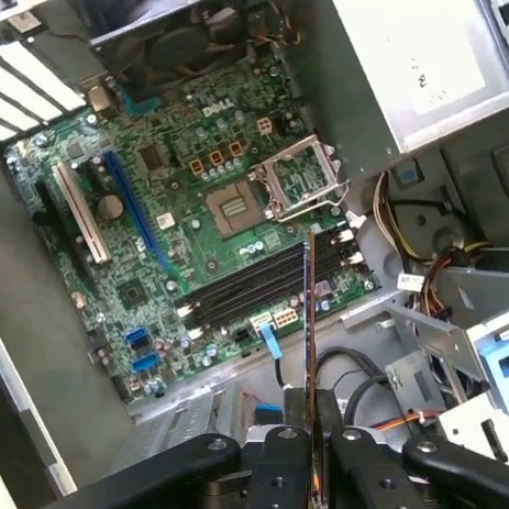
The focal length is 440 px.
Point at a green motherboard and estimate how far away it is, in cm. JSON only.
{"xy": [192, 266], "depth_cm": 37.9}
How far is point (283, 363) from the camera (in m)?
0.401
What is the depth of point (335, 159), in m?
0.355
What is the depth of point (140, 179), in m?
0.373
